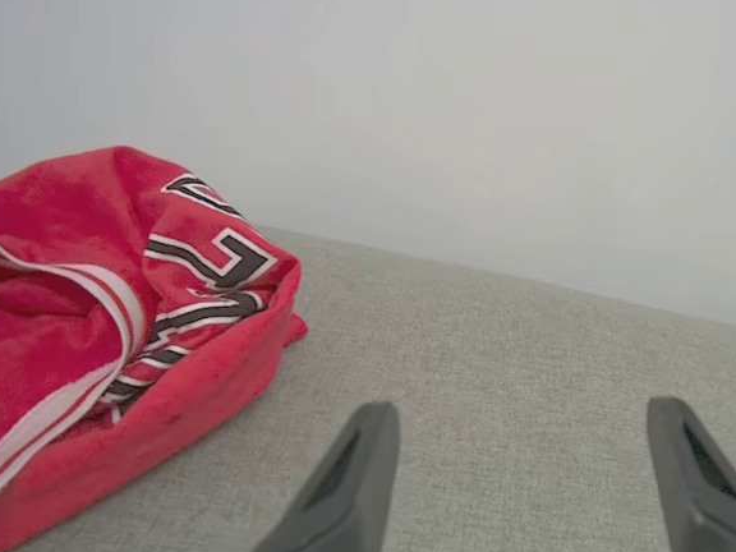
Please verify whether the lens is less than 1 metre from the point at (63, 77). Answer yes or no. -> Yes.
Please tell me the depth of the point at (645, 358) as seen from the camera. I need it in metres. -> 0.339
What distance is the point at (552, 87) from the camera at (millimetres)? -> 492
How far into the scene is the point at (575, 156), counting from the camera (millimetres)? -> 514
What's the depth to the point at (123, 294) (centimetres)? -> 26.6
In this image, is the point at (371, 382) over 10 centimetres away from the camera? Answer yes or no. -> Yes.
